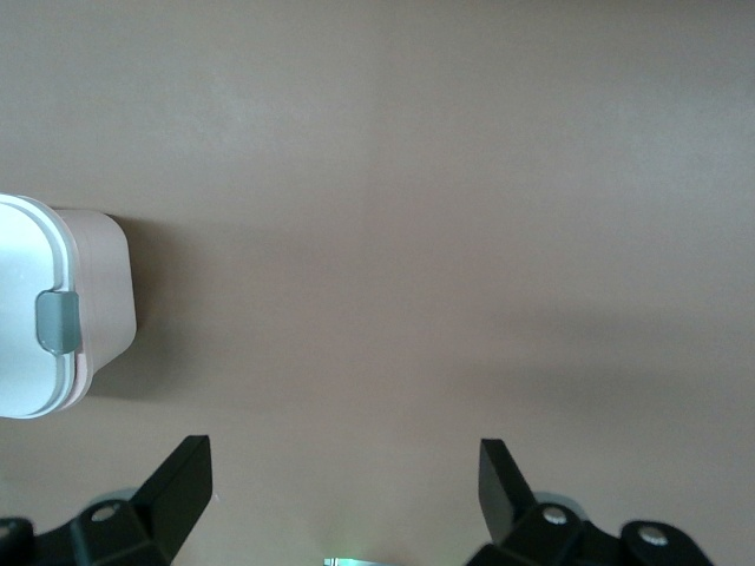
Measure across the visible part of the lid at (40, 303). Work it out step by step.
True span ≈ 22.8 cm
Edges: (40, 203), (40, 415)
Apparent span = 415 - 203 = 212 px
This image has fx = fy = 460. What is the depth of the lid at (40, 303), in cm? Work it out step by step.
Distance = focal length × true span / apparent span = 460 × 22.8 / 212 = 49.5 cm
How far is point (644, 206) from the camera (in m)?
0.552
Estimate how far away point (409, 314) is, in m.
0.597
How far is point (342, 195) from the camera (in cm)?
57.2
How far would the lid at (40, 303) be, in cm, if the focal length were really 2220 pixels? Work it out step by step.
Distance = focal length × true span / apparent span = 2220 × 22.8 / 212 = 238.8 cm
